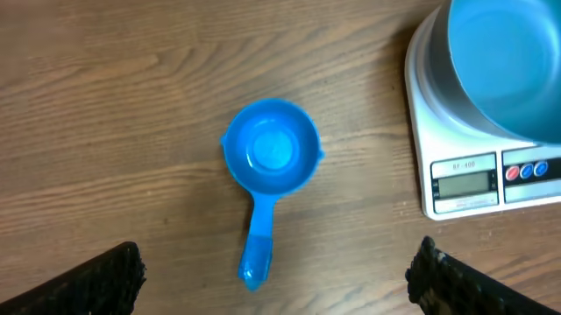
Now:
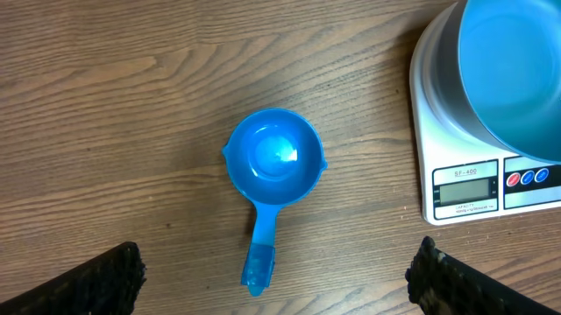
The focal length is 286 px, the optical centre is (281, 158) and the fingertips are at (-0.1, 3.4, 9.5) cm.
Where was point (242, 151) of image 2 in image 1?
[240, 144]
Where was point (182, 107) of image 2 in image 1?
[183, 103]
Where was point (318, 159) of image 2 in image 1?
[315, 149]
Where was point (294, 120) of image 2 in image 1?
[290, 110]
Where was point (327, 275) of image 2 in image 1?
[326, 273]
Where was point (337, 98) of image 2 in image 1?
[333, 94]
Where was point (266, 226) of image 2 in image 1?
[263, 217]
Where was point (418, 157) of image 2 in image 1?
[416, 151]
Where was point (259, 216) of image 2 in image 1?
[256, 207]
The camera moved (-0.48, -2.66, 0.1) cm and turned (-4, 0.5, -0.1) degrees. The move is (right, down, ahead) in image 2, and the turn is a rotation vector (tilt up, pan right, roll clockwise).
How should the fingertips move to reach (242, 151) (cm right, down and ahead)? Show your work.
Same point in image 1: (240, 144)
Lens distortion: small
With the camera's turn undone = (240, 144) rotated by (4, -0.5, 0.1) degrees = (237, 124)
Shift in y = 124 - 151 = -27 px
Pixels from centre = 124 - 158 = -34 px
Depth = (focal length * move down - pixels from centre * move ahead) / shift = (286 * (-2.66) - (-34) * 0.1) / (-27) = (-760.76 - (-3.4)) / (-27) = -757.36 / (-27) = 28.1 cm
Right of the camera = (x - centre x) * depth / focal length = (242 - 281) * 28.1 / 286 = -3.8 cm
Down from the camera = (y - centre y) * depth / focal length = (151 - 158) * 28.1 / 286 = -0.7 cm
From the fingertips = (right, down, depth) - fingertips = (-3.8, -0.7, 28.1) - (-0.1, 3.4, 9.5) = (-3.7, -4.1, 18.6) cm
Between the fingers? no
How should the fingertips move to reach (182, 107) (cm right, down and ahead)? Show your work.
Same point in image 1: (183, 103)
Lens distortion: small
With the camera's turn undone = (183, 103) rotated by (4, -0.5, 0.1) degrees = (179, 82)
Shift in y = 82 - 107 = -25 px
Pixels from centre = 82 - 158 = -76 px
Depth = (focal length * move down - pixels from centre * move ahead) / shift = (286 * (-2.66) - (-76) * 0.1) / (-25) = (-760.76 - (-7.6)) / (-25) = -753.16 / (-25) = 30.1 cm
Right of the camera = (x - centre x) * depth / focal length = (182 - 281) * 30.1 / 286 = -10.4 cm
Down from the camera = (y - centre y) * depth / focal length = (107 - 158) * 30.1 / 286 = -5.4 cm
From the fingertips = (right, down, depth) - fingertips = (-10.4, -5.4, 30.1) - (-0.1, 3.4, 9.5) = (-10.3, -8.8, 20.6) cm
Between the fingers? no
